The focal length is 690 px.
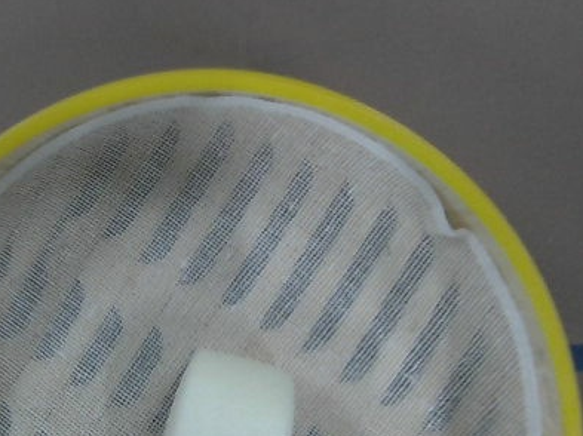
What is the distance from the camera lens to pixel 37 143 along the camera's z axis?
20.2 cm

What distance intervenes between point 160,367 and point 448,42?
0.159 meters

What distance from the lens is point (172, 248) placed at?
235mm

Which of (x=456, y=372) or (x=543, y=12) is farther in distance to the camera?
(x=543, y=12)

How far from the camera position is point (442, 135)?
0.263 meters

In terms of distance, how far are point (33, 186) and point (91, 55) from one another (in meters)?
0.063

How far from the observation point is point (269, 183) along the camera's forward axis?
23.6 cm

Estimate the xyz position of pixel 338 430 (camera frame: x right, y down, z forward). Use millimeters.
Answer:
(15, 71, 238)

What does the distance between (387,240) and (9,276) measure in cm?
13.0

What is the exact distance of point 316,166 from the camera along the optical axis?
0.234 m

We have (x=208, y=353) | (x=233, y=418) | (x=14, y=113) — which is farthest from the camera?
(x=14, y=113)

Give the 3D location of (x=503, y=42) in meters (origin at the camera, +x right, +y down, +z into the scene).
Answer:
(0.079, -0.066, 0.264)

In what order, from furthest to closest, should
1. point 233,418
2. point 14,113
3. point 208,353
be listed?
point 14,113, point 208,353, point 233,418

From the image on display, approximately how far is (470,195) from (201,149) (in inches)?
3.48

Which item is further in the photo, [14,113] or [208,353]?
[14,113]

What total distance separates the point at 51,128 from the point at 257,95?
0.062 m

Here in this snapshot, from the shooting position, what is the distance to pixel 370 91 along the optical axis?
0.859ft

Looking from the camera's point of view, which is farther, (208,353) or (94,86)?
(94,86)

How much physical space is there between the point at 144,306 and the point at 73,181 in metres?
0.049

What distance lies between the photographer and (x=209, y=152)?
0.233 metres

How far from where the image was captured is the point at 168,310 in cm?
23.5

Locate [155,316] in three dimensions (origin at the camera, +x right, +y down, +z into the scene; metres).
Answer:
(-0.047, 0.034, 0.235)

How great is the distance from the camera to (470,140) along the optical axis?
10.37 inches
